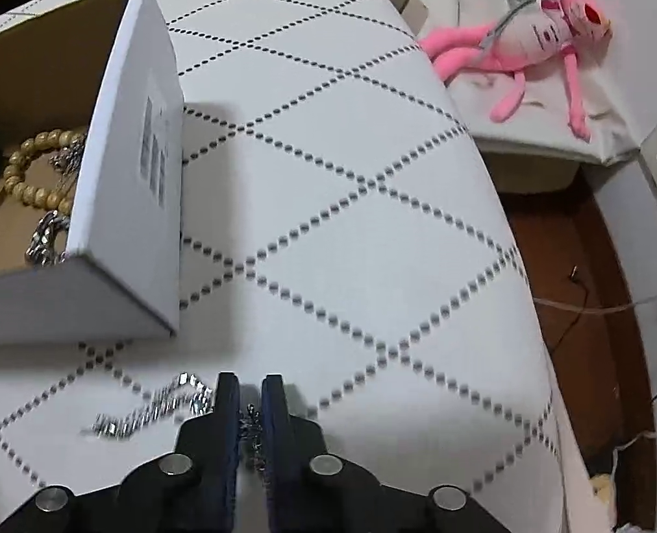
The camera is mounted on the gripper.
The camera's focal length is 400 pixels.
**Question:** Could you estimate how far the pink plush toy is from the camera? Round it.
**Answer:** Roughly 0.51 m.

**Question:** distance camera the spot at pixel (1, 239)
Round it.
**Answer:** Close to 0.14 m.

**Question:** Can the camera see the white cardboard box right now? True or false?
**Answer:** True

